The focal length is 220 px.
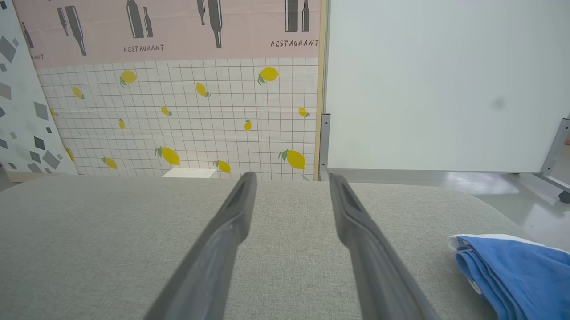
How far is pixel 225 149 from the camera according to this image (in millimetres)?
991

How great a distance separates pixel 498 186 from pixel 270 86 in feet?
4.190

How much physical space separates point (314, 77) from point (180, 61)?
1.741 ft

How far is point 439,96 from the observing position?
0.968 meters

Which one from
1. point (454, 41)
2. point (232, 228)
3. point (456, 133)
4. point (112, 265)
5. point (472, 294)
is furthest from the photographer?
point (456, 133)

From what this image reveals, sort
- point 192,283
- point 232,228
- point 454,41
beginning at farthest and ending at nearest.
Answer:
point 454,41 → point 232,228 → point 192,283

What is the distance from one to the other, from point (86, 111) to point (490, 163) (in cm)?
195.0

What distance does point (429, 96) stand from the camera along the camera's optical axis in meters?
0.973

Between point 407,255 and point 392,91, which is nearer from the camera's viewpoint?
point 407,255

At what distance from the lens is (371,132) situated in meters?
1.062

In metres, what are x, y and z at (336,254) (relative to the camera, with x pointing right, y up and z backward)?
(0.065, -0.121, -0.277)

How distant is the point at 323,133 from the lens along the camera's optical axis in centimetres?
107.1

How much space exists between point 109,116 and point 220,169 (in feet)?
1.816

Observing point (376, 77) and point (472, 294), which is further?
point (376, 77)

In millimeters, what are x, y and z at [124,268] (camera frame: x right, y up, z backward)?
(-193, -133, -258)

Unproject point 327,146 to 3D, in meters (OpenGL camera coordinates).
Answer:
(0.212, 0.058, -1.105)

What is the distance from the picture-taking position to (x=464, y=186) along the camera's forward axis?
3.613 ft

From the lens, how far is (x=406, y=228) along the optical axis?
12.75 inches

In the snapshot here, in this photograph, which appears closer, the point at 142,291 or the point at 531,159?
the point at 142,291

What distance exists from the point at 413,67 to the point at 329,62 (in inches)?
14.17

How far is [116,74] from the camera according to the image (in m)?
0.903

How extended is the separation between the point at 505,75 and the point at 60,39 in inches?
74.72

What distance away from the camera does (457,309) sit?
211mm
